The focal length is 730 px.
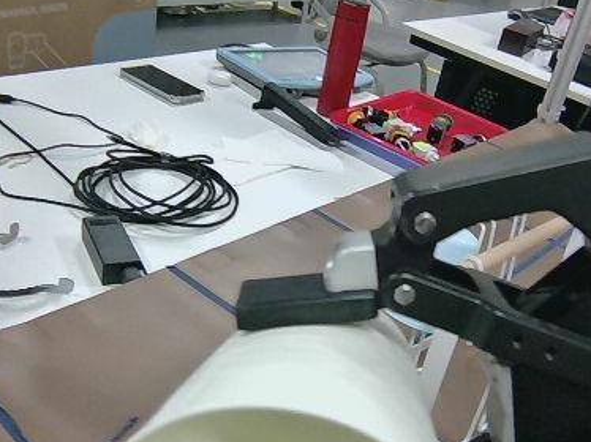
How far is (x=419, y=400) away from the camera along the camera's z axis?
0.174m

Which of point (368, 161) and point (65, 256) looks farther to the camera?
point (368, 161)

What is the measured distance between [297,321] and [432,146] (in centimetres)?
120.7

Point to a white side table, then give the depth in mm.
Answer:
(48, 141), 1133 mm

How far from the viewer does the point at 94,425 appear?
572 millimetres

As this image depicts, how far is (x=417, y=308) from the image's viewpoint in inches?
7.49

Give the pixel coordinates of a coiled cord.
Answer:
[157,180]

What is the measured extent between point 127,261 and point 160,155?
1.031 ft

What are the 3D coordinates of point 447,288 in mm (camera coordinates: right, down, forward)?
(40, 17, 189)

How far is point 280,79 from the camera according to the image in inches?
57.98

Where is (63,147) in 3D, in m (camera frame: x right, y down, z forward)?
(-0.351, -0.112, 1.126)

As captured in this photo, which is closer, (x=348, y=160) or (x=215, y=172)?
(x=215, y=172)

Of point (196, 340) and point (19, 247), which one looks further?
point (19, 247)

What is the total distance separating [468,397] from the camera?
0.677 m

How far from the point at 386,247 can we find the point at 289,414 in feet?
0.210

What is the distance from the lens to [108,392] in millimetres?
604

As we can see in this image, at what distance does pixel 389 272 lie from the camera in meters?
0.191

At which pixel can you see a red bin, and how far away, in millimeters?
(403, 125), 1372 millimeters

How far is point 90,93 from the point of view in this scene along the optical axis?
4.324ft

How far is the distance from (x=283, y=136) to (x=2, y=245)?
1.889 feet
